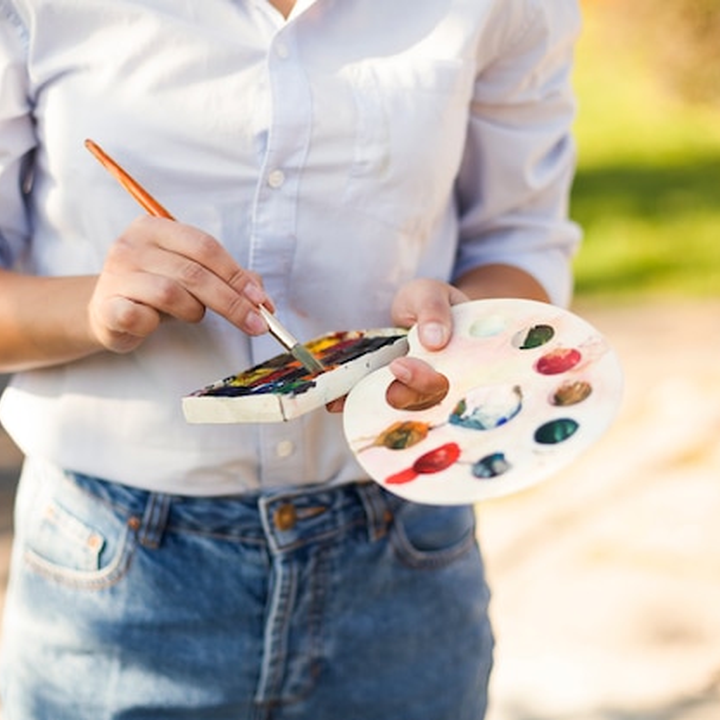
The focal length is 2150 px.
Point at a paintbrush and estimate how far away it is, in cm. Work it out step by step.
Position in the image: (163, 213)
Edges: (85, 140), (322, 372)
Size in the image = sqrt((322 - 85)**2 + (372 - 140)**2) = 332 px
True size ~ 20.0 cm
Distance from the camera = focal length * true size / size in the image = 2150 * 20.0 / 332 = 129.5 cm
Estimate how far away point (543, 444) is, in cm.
125.6
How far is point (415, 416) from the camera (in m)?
1.298
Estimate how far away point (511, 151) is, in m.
1.502
